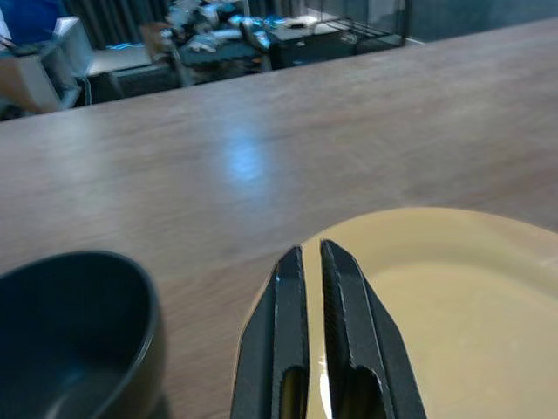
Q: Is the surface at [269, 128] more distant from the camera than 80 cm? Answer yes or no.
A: no
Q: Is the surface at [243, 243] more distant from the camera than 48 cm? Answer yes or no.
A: no
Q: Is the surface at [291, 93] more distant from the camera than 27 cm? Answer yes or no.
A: yes
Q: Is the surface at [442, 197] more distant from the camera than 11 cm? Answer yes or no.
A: yes
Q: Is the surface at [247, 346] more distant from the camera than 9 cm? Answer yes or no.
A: no
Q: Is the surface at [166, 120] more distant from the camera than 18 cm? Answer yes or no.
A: yes
